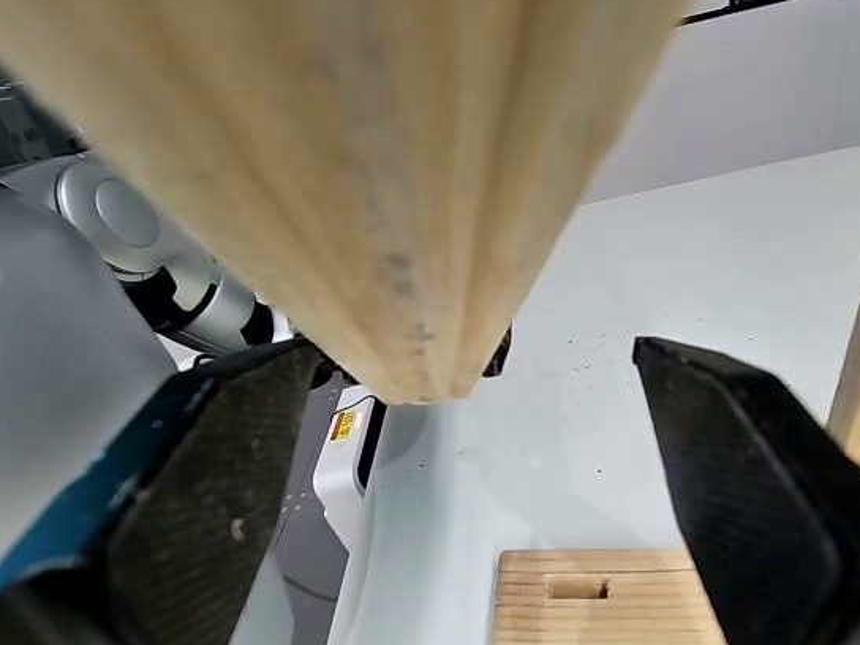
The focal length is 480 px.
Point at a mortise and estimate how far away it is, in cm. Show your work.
Pixel: (565, 588)
Opposite edges: (547, 587), (609, 587)
Size in the image = 609 - 547 = 62 px
True size ≈ 3.7 cm
Depth = focal length * true size / size in the image = 480 * 3.7 / 62 = 28.6 cm
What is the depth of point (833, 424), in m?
0.22
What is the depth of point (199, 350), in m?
0.35
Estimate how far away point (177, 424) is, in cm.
6.1
